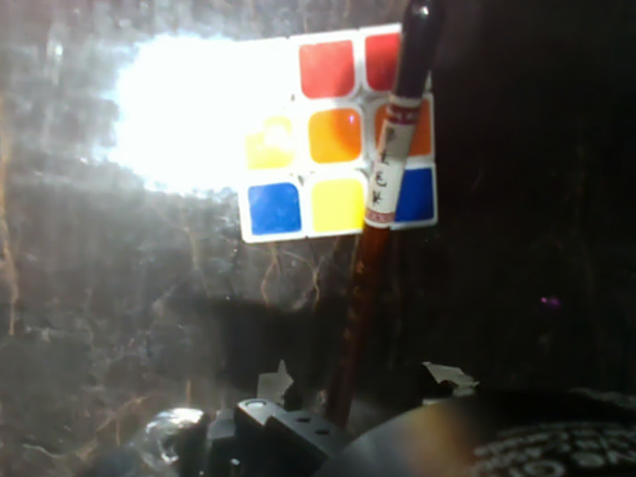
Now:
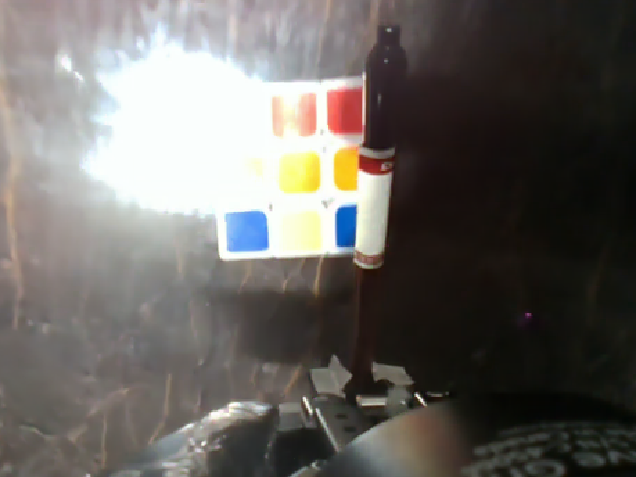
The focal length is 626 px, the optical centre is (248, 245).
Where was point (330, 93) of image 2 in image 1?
[368, 40]
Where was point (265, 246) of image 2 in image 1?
[296, 224]
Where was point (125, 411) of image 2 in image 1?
[138, 423]
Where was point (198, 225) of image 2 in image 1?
[215, 208]
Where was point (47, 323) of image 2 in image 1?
[48, 328]
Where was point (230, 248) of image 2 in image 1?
[255, 230]
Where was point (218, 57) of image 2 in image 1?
[231, 18]
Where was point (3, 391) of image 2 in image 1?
[1, 407]
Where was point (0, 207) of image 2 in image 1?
out of view
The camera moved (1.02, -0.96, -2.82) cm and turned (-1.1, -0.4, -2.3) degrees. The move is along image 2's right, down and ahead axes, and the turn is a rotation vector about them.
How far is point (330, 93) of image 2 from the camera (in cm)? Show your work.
In image 1: (368, 40)
Lens distortion: small
Without the rotation = (368, 40) rotated by (1.1, 0.4, 2.3) degrees = (382, 31)
Disparity in y = 31 - 93 = -62 px
Pixels from centre = 31 - 245 = -214 px
Depth = (focal length * move down - pixels from centre * move ahead) / disparity = (626 * (-0.96) - (-214) * (-2.82)) / (-62) = (-600.96 - 603.48) / (-62) = -1204.44 / (-62) = 19.4 cm
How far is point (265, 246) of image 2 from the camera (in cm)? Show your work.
In image 1: (296, 224)
Lens distortion: small
Without the rotation = (296, 224) rotated by (1.1, 0.4, 2.3) degrees = (301, 214)
Disparity in x = 301 - 265 = 36 px
Pixels from centre = 301 - 248 = 53 px
Depth = (focal length * move right - pixels from centre * move ahead) / disparity = (626 * 1.02 - 53 * (-2.82)) / 36 = (638.52 - (-149.46)) / 36 = 787.98 / 36 = 21.9 cm
